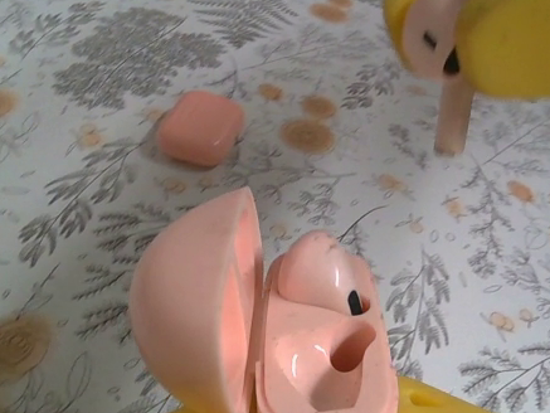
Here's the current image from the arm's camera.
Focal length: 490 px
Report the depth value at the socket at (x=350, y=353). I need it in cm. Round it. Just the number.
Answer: 8
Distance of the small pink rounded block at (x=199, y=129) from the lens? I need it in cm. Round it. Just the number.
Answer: 31
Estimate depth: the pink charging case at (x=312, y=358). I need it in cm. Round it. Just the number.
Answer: 8
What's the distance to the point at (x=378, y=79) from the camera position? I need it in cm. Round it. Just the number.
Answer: 43
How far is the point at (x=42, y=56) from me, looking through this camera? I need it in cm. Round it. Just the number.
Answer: 36
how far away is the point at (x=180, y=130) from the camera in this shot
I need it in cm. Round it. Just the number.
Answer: 30
